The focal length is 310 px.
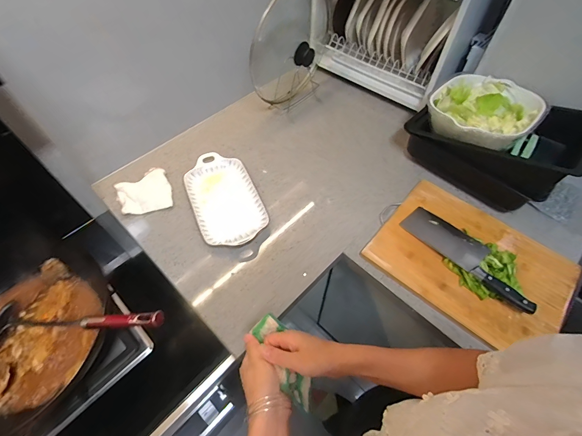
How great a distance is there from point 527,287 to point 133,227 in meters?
0.874

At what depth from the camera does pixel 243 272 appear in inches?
26.44

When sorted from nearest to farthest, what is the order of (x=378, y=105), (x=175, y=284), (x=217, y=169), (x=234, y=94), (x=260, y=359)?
(x=260, y=359) → (x=175, y=284) → (x=217, y=169) → (x=378, y=105) → (x=234, y=94)

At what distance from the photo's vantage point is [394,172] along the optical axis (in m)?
0.868

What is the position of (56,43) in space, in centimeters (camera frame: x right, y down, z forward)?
(-66.2, -49.2, 87.2)

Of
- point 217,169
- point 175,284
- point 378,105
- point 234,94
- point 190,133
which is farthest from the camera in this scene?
point 234,94

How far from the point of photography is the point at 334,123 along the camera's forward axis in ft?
3.241

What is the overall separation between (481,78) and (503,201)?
31.0 cm

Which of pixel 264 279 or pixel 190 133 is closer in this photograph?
pixel 264 279

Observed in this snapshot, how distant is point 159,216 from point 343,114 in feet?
2.115

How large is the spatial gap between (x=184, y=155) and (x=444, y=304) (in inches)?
29.03

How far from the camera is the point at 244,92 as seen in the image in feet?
3.720

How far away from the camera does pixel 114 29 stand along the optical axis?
0.911 meters

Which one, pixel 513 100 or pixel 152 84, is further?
pixel 152 84

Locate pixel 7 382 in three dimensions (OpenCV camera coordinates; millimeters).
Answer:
(-439, 256, 480)

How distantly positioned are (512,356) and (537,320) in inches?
14.65

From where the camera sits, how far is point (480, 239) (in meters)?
0.699

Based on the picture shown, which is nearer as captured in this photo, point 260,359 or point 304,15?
point 260,359

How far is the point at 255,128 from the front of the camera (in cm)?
93.5

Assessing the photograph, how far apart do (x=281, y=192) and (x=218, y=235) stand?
199 mm

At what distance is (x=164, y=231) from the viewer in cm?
72.8

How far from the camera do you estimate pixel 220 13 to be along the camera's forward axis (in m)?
0.939

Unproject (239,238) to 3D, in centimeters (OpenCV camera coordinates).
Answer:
(-11.7, 4.7, 70.5)
